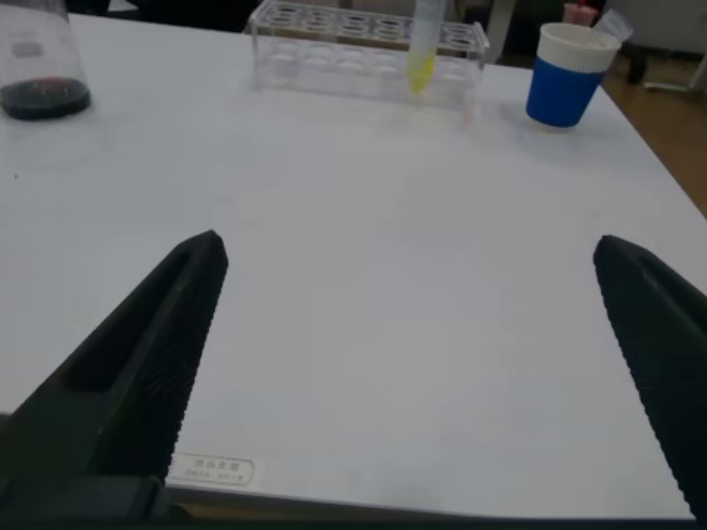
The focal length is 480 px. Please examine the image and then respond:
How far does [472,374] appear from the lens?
270 mm

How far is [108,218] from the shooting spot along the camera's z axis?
34.7 cm

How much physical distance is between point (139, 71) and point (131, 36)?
0.113 metres

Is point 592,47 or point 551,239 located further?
point 592,47

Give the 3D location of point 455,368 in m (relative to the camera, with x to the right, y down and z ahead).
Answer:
(0.059, 0.060, 0.271)

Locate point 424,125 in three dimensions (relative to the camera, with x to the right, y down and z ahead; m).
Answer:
(0.074, -0.142, 0.488)

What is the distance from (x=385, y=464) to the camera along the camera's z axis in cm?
22.8

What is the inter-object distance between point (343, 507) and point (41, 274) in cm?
23.3

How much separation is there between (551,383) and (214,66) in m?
0.495

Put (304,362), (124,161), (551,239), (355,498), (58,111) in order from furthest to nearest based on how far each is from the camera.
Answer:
(58,111), (124,161), (551,239), (304,362), (355,498)

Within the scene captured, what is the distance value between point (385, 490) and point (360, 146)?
1.033ft

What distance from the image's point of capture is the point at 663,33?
307.4 centimetres

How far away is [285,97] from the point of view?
1.678 ft

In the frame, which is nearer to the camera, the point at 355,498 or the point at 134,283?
the point at 355,498

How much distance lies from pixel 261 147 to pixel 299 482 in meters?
0.301

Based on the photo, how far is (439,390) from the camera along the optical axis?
260 mm

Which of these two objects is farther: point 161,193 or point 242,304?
point 161,193

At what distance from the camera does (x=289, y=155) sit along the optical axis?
42.8 cm

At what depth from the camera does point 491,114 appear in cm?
52.0

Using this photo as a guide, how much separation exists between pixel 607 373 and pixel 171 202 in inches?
12.63

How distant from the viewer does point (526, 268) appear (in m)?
0.340

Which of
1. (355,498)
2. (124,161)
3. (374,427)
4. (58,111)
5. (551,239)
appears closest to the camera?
(355,498)

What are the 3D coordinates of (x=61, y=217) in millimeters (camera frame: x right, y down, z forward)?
(-205, -34, 344)
